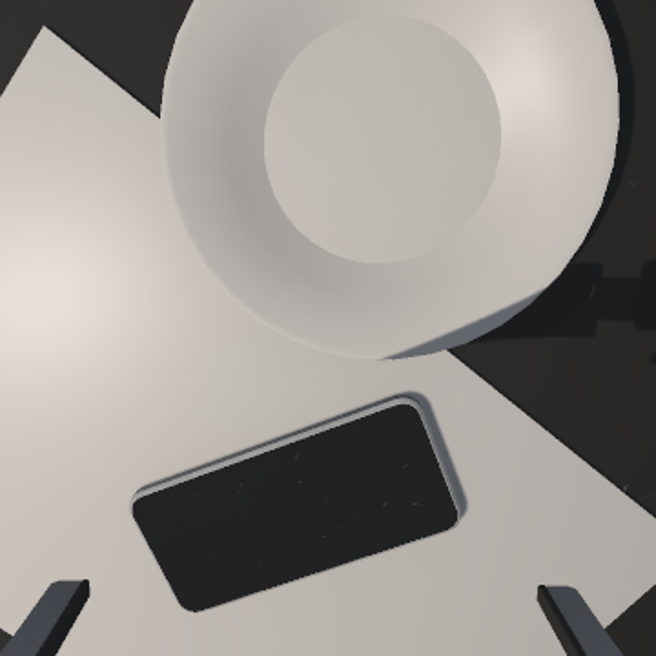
Measured along the approach axis, the fingertips are short of the phone at column 297, row 505 by 4.7 in.
The jaws are nearer to one of pixel column 10, row 17 and the plate at column 389, row 161, namely the plate at column 389, row 161.
To face pixel column 61, row 292 head-on, the hand should translate 4.5 in left and 2.0 in up.
